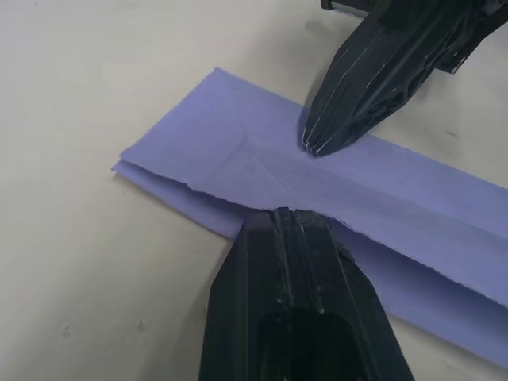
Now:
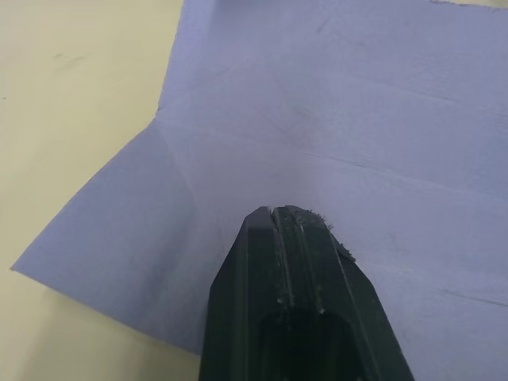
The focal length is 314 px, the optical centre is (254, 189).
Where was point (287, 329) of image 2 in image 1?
on the gripper
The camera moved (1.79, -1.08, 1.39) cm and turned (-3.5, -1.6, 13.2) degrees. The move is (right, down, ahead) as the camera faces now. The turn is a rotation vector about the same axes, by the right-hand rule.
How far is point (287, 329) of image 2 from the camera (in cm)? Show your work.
Same point in image 1: it moves with the camera, so can't triangulate
Depth: about 5.6 cm
